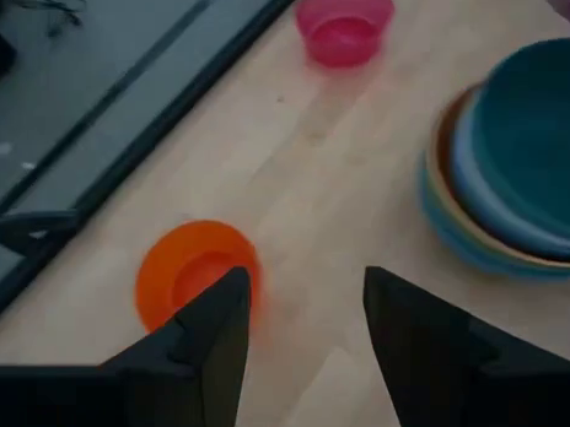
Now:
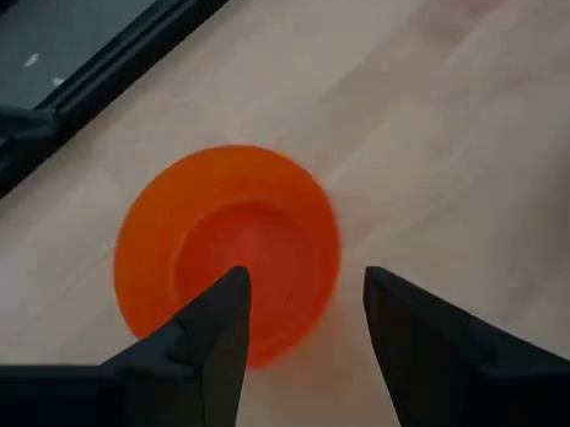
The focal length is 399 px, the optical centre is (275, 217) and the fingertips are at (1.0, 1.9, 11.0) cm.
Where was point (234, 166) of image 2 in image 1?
[199, 233]
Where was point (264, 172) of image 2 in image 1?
[218, 235]
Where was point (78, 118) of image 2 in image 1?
[89, 210]
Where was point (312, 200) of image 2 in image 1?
[246, 249]
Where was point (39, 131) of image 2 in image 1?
[68, 224]
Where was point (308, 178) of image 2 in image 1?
[243, 236]
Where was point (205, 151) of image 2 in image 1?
[182, 227]
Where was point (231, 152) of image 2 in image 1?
[199, 225]
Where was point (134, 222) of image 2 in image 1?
[144, 274]
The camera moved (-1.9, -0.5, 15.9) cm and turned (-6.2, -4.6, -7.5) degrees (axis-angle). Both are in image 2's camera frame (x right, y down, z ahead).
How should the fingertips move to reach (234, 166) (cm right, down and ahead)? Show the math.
Match in image 1: (199, 233)
Lens distortion: small
Without the rotation = (199, 233) rotated by (6.2, 4.6, 7.5) degrees = (233, 182)
Shift in y = 182 - 166 = 16 px
Pixels from centre = 182 - 217 = -35 px
Depth = (focal length × move down - pixels from centre × move ahead) / shift = (399 × (-0.5) - (-35) × 15.9) / 16 = (-199.5 - (-556.5)) / 16 = 357 / 16 = 22.3 cm
Right of the camera = (x - centre x) × depth / focal length = (234 - 275) × 22.3 / 399 = -2.3 cm
Down from the camera = (y - centre y) × depth / focal length = (166 - 217) × 22.3 / 399 = -2.9 cm
From the fingertips = (right, down, depth) - fingertips = (-2.3, -2.9, 22.3) - (1.0, 1.9, 11.0) = (-3.3, -4.8, 11.3) cm
Would closing now pinch that exact spot? no
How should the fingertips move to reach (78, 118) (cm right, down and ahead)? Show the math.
Match in image 1: (89, 210)
Lens distortion: small
Without the rotation = (89, 210) rotated by (6.2, 4.6, 7.5) degrees = (130, 146)
Shift in x = 130 - 78 = 52 px
Pixels from centre = 130 - 275 = -145 px
Depth = (focal length × move right - pixels from centre × move ahead) / shift = (399 × (-1.9) - (-145) × 15.9) / 52 = (-758.1 - (-2305.5)) / 52 = 1547.4 / 52 = 29.8 cm
Right of the camera ≈ -14.9 cm
Down from the camera ≈ -7.5 cm
From the fingertips = (right, down, depth) - fingertips = (-14.9, -7.5, 29.8) - (1.0, 1.9, 11.0) = (-15.9, -9.4, 18.8) cm
Would closing now pinch that exact spot? no
